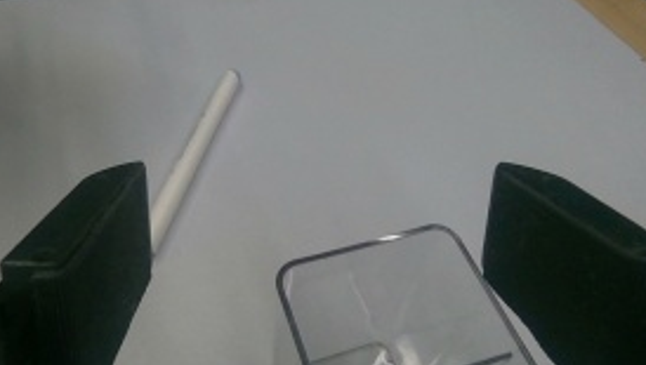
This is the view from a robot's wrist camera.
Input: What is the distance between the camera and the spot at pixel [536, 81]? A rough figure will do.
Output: ~0.40 m
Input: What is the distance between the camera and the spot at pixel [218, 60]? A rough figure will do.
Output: ~0.37 m
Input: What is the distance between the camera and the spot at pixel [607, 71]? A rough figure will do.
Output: ~0.41 m
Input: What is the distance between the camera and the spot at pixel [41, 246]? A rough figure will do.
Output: ~0.06 m
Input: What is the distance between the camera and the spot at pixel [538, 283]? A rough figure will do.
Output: ~0.09 m
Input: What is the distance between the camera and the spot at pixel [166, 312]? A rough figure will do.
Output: ~0.25 m
